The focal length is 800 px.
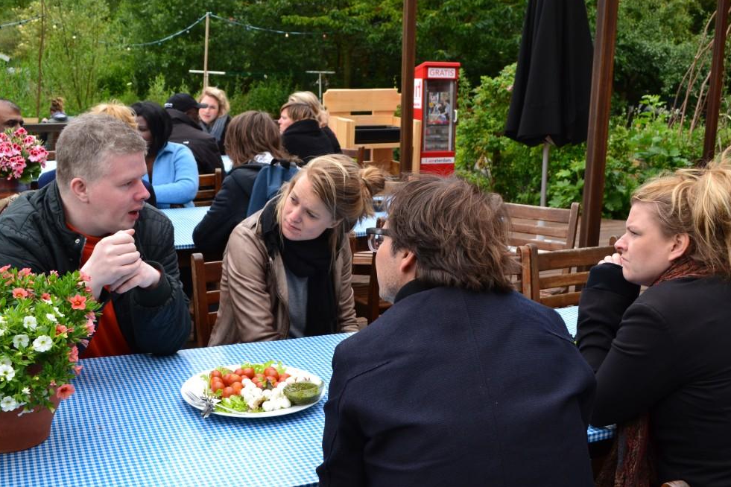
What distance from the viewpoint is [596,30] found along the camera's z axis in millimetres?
4179

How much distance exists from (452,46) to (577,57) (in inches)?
660

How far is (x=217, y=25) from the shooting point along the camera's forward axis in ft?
73.9

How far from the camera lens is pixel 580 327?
7.52 ft

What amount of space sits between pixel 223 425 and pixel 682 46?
18837mm

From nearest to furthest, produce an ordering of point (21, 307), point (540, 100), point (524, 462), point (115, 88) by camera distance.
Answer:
point (524, 462) → point (21, 307) → point (540, 100) → point (115, 88)

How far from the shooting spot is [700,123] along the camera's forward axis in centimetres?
1133

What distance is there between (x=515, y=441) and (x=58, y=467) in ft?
3.32

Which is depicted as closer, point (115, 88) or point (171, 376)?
point (171, 376)

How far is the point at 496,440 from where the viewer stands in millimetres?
1391

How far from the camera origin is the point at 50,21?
51.1ft

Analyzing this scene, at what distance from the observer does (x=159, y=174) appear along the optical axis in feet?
17.2

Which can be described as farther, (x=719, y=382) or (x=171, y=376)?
(x=171, y=376)

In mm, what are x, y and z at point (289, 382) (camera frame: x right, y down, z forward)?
(-208, 380, 2179)

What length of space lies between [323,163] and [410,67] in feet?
5.72

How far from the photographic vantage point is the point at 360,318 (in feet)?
14.1

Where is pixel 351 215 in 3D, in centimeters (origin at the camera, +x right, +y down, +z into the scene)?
(-5, -11, 299)

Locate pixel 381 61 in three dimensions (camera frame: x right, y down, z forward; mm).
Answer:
(466, -5427, 23722)

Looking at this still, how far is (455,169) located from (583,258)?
6.86 m

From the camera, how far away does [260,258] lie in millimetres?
2966

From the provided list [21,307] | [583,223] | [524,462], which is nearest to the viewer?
[524,462]

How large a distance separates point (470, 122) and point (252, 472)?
8494mm

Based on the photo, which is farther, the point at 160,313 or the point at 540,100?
the point at 540,100
